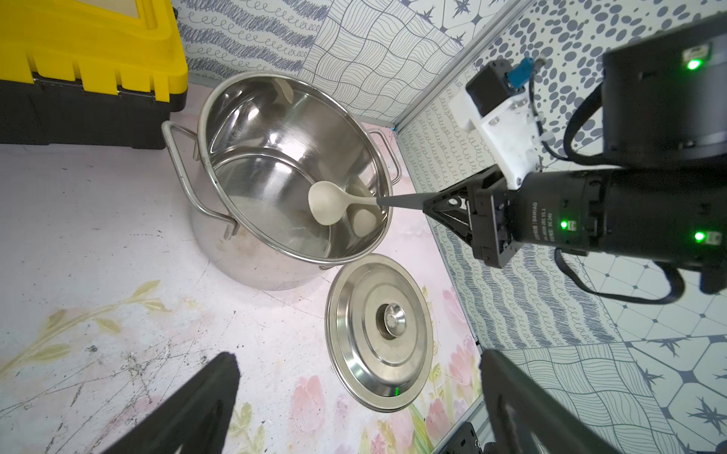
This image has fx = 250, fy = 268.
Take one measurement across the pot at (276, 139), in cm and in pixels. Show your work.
Real size ~ 24.4 cm
Edge pixels: (239, 74), (327, 268)
Size in pixels = sqrt((327 - 239)**2 + (268 - 74)**2) = 213 px
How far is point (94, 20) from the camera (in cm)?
22.5
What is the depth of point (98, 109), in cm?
28.2
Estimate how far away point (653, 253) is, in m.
0.154
